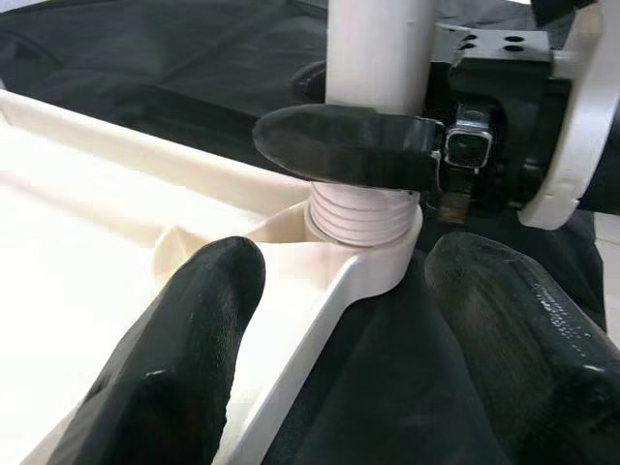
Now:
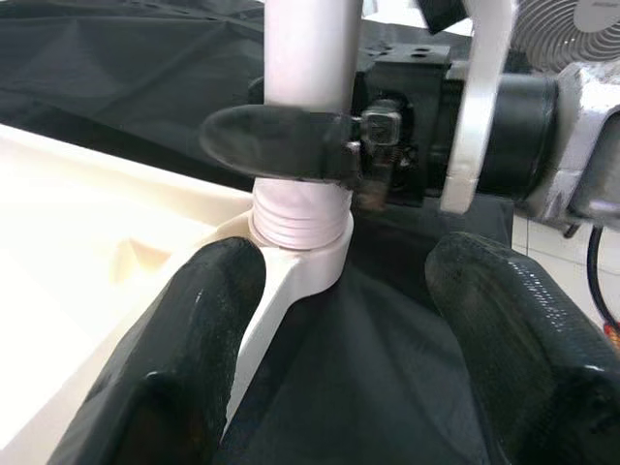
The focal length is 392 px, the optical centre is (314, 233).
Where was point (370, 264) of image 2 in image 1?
hidden
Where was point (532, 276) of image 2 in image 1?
on the gripper
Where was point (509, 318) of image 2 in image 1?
on the gripper
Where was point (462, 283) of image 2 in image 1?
on the gripper
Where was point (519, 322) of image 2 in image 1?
on the gripper
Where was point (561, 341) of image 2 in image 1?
on the gripper
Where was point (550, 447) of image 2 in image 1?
on the gripper
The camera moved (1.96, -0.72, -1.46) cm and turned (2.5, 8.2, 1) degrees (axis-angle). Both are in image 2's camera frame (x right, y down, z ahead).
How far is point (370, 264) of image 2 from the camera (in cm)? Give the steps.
Same point in image 1: hidden, so can't triangulate
Estimated depth ≈ 21.5 cm
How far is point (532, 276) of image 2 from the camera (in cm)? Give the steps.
Same point in image 1: it moves with the camera, so can't triangulate
Estimated depth ≈ 6.9 cm
